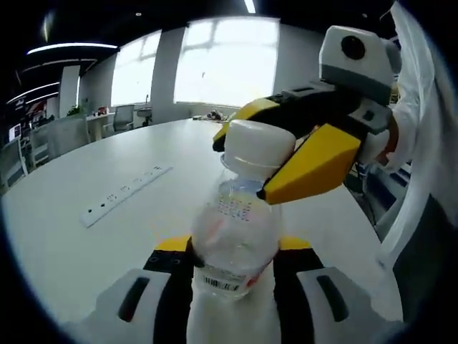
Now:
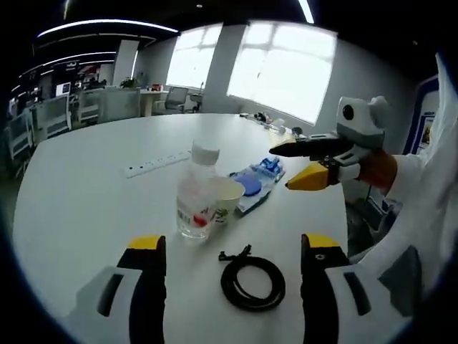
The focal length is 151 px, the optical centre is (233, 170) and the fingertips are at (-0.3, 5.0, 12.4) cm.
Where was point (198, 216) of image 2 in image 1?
[253, 277]
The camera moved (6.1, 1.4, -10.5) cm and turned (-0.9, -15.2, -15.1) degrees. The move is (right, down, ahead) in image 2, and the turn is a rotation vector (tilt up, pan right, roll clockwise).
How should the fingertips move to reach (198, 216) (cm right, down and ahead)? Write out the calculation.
Match in image 1: (253, 277)
Lens distortion: too large to triangulate
Estimated depth ≈ 18.6 cm
Right of the camera ≈ -4.6 cm
Down from the camera ≈ 6.0 cm
From the fingertips = (right, down, depth) - fingertips = (-4.6, 6.0, 18.6) - (-0.3, 5.0, 12.4) = (-4.3, 1.0, 6.2) cm
Between the fingers? no
